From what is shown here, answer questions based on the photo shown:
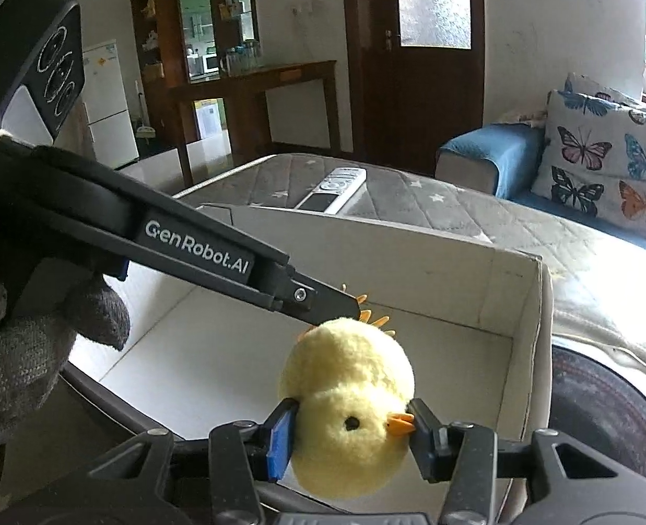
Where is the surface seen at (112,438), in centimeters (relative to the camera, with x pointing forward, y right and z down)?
(22.2, -15.0, 11.5)

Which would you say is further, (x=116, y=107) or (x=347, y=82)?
(x=116, y=107)

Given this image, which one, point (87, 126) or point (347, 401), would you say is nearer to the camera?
point (347, 401)

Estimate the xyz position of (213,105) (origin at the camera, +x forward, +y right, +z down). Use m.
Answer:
(3.359, -1.034, -1.491)

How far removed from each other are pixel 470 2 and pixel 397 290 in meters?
1.97

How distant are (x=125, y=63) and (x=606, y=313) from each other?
4.66 metres

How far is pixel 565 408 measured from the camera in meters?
0.21

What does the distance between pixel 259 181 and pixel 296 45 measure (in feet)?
7.15

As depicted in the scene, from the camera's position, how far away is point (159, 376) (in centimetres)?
25.7

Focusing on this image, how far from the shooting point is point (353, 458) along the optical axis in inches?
4.28

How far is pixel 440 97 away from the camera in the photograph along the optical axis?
6.414ft

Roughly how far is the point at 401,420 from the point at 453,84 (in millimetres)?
2130

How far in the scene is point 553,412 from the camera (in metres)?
0.21

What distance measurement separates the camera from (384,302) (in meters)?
0.30

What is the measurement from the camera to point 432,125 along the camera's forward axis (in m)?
2.06

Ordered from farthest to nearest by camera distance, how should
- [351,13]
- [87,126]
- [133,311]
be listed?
1. [87,126]
2. [351,13]
3. [133,311]

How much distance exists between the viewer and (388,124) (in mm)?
2282
